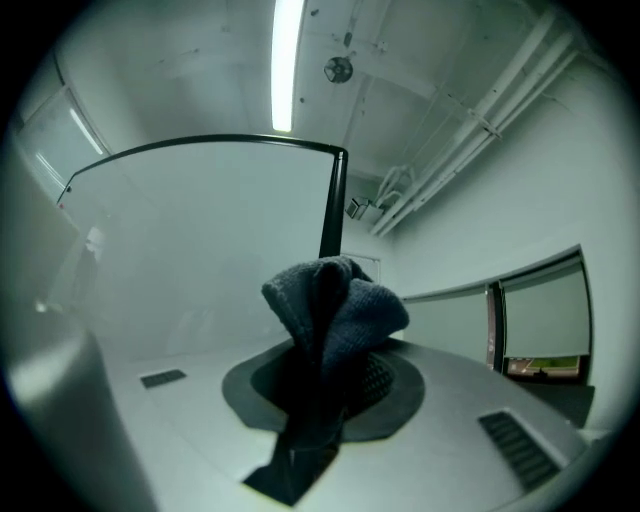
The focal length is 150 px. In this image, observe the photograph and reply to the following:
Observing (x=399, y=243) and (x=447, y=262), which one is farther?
(x=399, y=243)

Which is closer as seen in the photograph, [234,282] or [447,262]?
[234,282]

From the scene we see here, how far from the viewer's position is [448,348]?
120.3cm

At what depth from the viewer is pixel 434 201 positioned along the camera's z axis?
1605mm

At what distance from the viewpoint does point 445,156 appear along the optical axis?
3.307ft

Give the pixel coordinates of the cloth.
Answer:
[341,300]

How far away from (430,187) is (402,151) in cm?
84.4

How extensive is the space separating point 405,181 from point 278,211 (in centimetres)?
223.2

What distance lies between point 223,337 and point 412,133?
2.383m

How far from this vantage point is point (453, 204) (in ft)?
4.293

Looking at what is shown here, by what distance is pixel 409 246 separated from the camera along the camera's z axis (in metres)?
2.033

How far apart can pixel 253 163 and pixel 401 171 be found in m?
1.939

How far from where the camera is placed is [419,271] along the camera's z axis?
1762 mm

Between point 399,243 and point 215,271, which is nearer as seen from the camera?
point 215,271

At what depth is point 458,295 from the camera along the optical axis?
125.8cm

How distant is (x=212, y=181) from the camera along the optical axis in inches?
6.07

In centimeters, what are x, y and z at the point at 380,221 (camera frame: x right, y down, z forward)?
(83.8, -52.4, 217.5)

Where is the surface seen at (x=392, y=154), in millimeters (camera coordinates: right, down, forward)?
(981, -1479, 1850)
